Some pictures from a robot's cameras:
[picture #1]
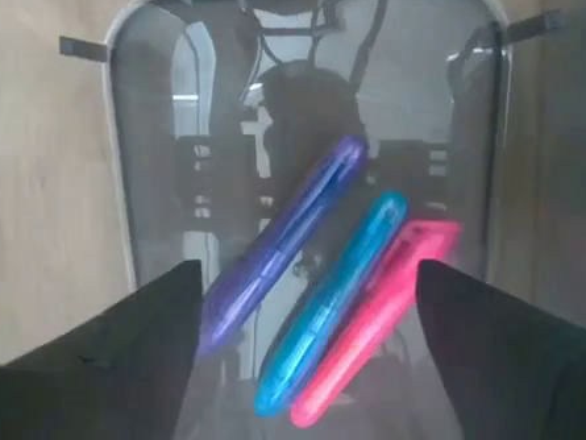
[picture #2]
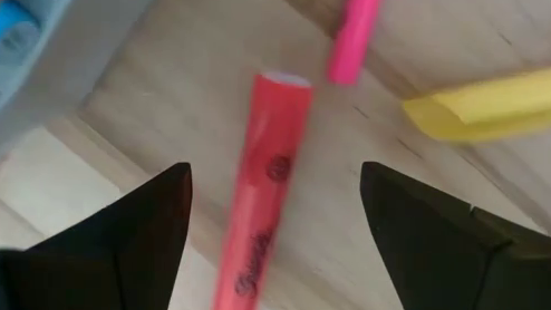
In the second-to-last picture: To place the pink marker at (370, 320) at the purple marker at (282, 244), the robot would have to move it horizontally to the left in the image.
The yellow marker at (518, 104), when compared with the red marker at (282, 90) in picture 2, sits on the right.
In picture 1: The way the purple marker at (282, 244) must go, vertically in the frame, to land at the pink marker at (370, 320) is down.
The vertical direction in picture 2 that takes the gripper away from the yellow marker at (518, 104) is down.
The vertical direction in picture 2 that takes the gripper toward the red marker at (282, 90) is up.
